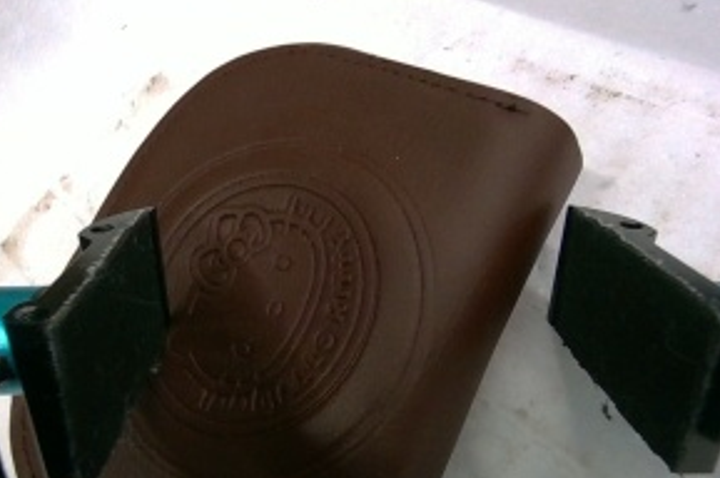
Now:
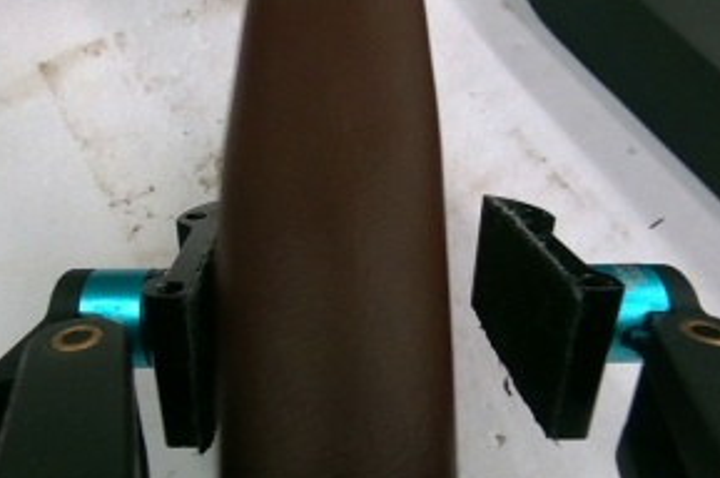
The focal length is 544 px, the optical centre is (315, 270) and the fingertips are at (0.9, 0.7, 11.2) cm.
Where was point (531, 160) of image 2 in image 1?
[556, 85]
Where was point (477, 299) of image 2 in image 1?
[557, 315]
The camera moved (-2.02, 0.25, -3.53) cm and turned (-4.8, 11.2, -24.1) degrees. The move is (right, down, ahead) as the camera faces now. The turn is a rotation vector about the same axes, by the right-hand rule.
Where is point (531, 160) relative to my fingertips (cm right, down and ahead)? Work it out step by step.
Match in image 1: (556, 85)
Lens distortion: small
Corrected for the turn = (556, 85) rotated by (4.8, -11.2, 24.1) degrees = (504, 139)
Shift in x = 504 - 531 = -27 px
Pixels from centre = 504 - 315 = 189 px
Depth = (focal length * move right - pixels from centre * move ahead) / shift = (544 * (-2.02) - 189 * (-3.53)) / (-27) = (-1098.88 - (-667.17)) / (-27) = -431.71 / (-27) = 16.0 cm
Right of the camera = (x - centre x) * depth / focal length = (531 - 315) * 16.0 / 544 = 6.4 cm
Down from the camera = (y - centre y) * depth / focal length = (160 - 270) * 16.0 / 544 = -3.2 cm
From the fingertips = (right, down, depth) - fingertips = (6.4, -3.2, 16.0) - (0.9, 0.7, 11.2) = (5.5, -3.9, 4.8) cm
Between the fingers? no
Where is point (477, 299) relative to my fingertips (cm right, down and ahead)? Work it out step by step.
Match in image 1: (557, 315)
Lens distortion: small
Corrected for the turn = (557, 315) rotated by (4.8, -11.2, 24.1) degrees = (413, 336)
Shift in x = 413 - 477 = -64 px
Pixels from centre = 413 - 315 = 98 px
Depth = (focal length * move right - pixels from centre * move ahead) / shift = (544 * (-2.02) - 98 * (-3.53)) / (-64) = (-1098.88 - (-345.94)) / (-64) = -752.94 / (-64) = 11.8 cm
Right of the camera = (x - centre x) * depth / focal length = (477 - 315) * 11.8 / 544 = 3.5 cm
Down from the camera = (y - centre y) * depth / focal length = (299 - 270) * 11.8 / 544 = 0.6 cm
From the fingertips = (right, down, depth) - fingertips = (3.5, 0.6, 11.8) - (0.9, 0.7, 11.2) = (2.6, -0.1, 0.6) cm
Between the fingers? maybe
